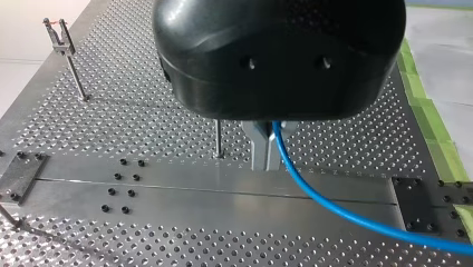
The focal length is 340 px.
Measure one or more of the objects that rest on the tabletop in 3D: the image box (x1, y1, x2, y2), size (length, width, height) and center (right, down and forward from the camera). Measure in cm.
1. metal post: [214, 119, 223, 158], [1.6, 1.3, 7.1], [-2.9, 1.3, 56.6] cm

